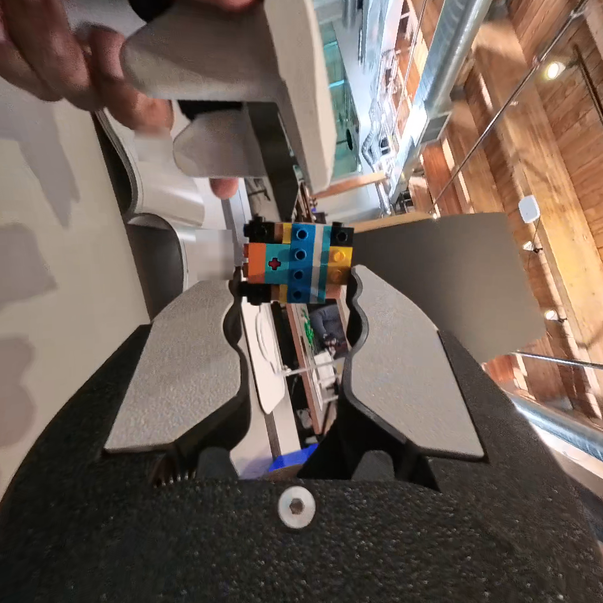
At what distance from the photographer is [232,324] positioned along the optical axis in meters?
0.099

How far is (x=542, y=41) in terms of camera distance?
296.1 centimetres

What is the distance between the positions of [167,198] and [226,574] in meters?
0.294

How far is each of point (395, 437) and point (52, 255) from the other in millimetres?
199

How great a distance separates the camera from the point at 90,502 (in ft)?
0.179

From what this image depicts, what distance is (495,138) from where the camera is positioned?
413.1cm

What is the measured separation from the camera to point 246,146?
0.528ft

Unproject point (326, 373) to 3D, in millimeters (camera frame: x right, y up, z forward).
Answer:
(170, -490, 2199)

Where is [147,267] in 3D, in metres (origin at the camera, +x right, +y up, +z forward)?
(-0.129, 0.029, 0.259)

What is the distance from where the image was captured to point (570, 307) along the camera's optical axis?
306.4 cm

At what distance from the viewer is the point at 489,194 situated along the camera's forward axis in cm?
442.3

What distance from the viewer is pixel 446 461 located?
0.063 m

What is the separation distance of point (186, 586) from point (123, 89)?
0.164 metres

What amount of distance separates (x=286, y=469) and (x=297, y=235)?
358mm

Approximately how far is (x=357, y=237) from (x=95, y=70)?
0.497 m

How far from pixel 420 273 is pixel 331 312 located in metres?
1.898

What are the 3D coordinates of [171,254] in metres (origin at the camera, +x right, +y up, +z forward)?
(-0.128, 0.047, 0.303)

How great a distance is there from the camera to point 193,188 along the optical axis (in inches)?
13.57
